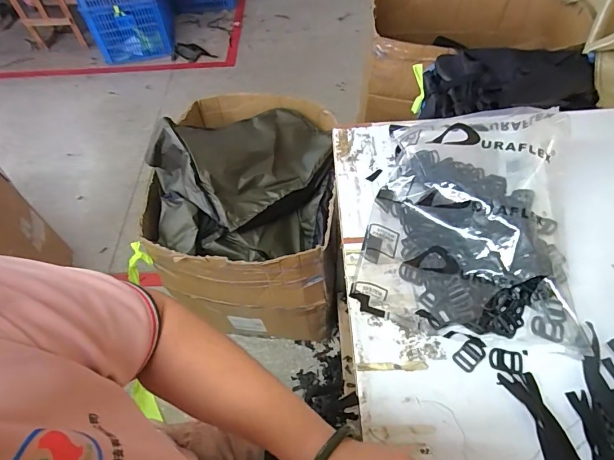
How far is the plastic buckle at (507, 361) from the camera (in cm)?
48.0
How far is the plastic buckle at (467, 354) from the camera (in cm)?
48.6
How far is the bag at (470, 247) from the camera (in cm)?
55.3
